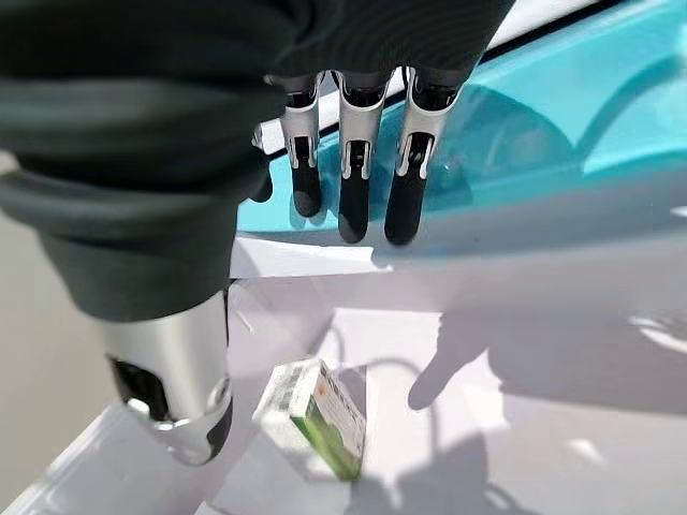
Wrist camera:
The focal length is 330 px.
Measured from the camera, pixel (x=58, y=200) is 4 cm away.
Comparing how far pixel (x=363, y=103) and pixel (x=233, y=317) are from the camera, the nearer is pixel (x=363, y=103).
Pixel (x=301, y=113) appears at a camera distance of 12 cm.
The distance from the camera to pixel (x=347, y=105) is 11 cm.
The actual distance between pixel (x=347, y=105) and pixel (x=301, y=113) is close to 2 cm.
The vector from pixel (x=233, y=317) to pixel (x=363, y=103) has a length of 21 cm.
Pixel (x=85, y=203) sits 5 cm from the camera.
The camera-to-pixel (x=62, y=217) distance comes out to 5 cm.
